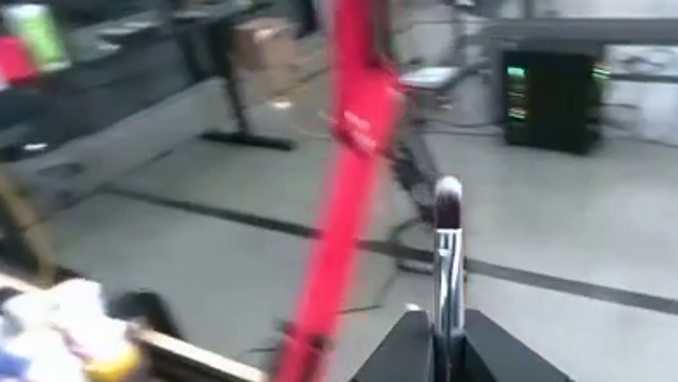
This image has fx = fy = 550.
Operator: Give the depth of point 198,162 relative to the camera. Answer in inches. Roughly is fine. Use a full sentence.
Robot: Point 198,162 has a depth from the camera of 127 inches.
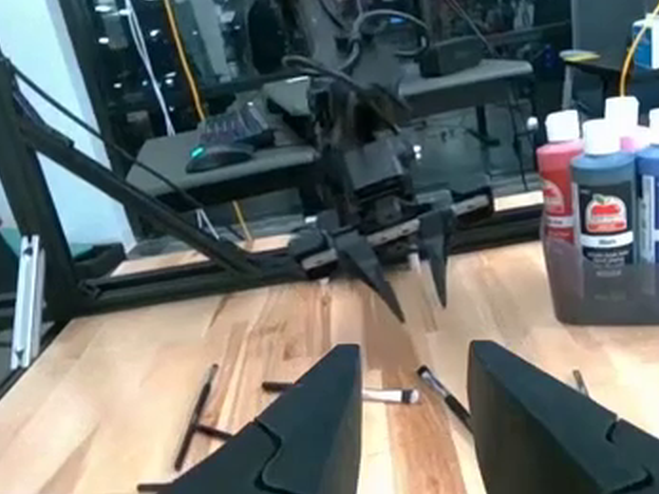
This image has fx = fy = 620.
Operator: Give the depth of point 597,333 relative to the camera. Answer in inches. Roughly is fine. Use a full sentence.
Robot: Point 597,333 has a depth from the camera of 20 inches.
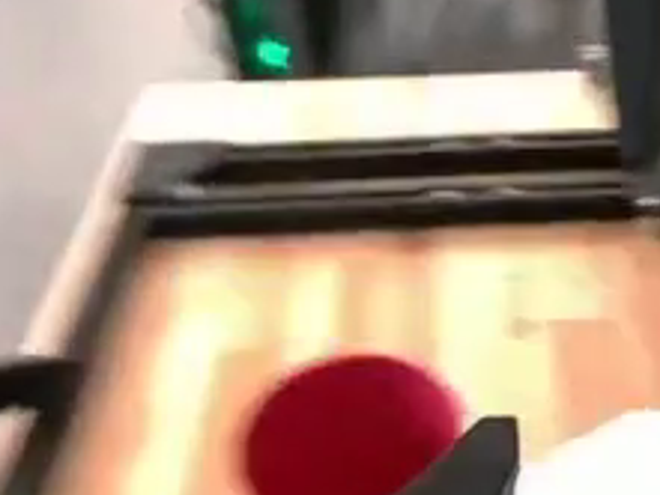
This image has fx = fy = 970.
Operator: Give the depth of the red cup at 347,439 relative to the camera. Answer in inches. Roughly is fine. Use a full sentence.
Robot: The red cup at 347,439 has a depth from the camera of 14 inches.
